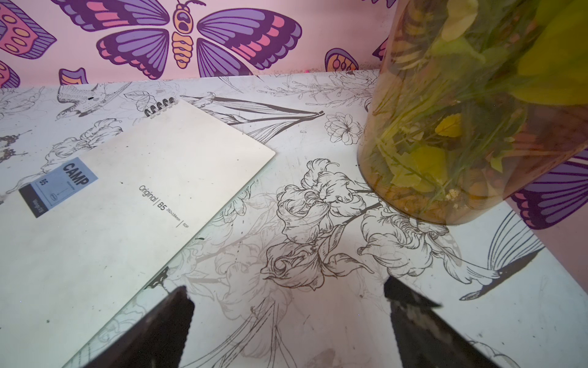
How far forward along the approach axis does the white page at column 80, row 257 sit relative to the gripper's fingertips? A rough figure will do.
3 inches
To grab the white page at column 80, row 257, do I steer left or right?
Left
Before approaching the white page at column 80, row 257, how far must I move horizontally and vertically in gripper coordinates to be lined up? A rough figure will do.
7 inches left, 2 inches down
